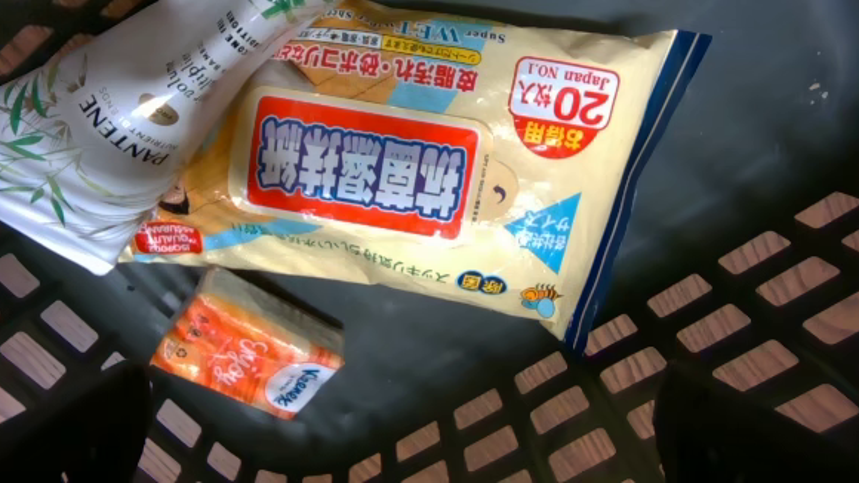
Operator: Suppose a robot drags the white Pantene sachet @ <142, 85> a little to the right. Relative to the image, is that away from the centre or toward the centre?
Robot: Toward the centre.
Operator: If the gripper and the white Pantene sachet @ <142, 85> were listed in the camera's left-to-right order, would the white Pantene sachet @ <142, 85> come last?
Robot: No.
